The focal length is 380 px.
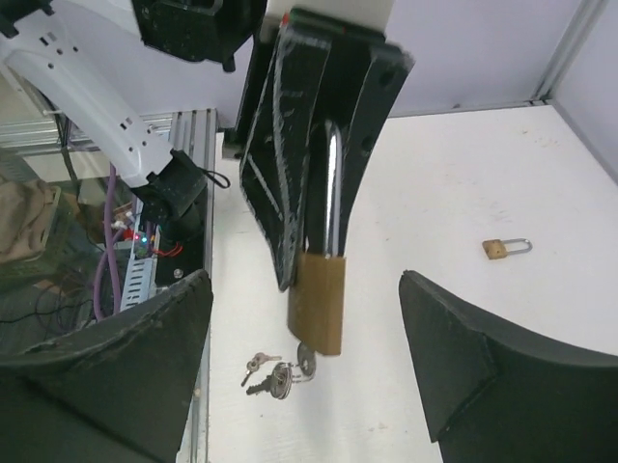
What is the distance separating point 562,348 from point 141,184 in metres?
0.483

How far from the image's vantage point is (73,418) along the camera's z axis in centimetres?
6.2

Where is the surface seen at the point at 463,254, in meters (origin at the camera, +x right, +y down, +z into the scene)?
(0.235, 0.031, 0.573)

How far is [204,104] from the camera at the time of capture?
0.777 m

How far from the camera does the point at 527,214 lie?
0.616 meters

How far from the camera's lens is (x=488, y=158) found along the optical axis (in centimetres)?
69.2

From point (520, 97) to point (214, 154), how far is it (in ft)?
2.308

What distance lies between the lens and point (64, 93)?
1.300 ft

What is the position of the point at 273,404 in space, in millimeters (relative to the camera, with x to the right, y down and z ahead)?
(-44, 206, 451)

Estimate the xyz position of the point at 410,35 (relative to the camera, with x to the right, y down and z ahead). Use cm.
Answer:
(19.1, -37.9, 71.0)

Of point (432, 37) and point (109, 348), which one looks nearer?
point (109, 348)

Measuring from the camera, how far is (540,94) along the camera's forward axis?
836 mm

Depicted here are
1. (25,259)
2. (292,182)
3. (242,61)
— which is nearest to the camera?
(292,182)

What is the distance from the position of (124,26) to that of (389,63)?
221mm

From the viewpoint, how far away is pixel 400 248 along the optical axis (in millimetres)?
580

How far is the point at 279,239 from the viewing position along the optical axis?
0.198 meters

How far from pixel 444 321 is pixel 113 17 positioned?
1.037ft

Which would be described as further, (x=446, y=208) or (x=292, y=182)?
(x=446, y=208)

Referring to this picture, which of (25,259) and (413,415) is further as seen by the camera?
(25,259)

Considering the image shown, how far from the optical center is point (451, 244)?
583 mm

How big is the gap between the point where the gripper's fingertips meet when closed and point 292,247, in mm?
41

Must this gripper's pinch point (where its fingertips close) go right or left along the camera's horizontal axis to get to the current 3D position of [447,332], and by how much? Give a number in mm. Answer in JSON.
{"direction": "right", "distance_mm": 38}

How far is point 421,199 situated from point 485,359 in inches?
23.05

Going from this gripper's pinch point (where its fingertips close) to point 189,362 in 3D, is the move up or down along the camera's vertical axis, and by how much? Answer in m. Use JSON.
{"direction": "down", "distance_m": 0.023}

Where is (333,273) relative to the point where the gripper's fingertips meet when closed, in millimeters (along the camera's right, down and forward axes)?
(12, 0, 20)

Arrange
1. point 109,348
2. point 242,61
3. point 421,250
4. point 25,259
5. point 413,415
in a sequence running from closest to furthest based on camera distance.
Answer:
point 109,348, point 413,415, point 421,250, point 242,61, point 25,259

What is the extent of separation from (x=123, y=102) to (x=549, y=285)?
62.3cm
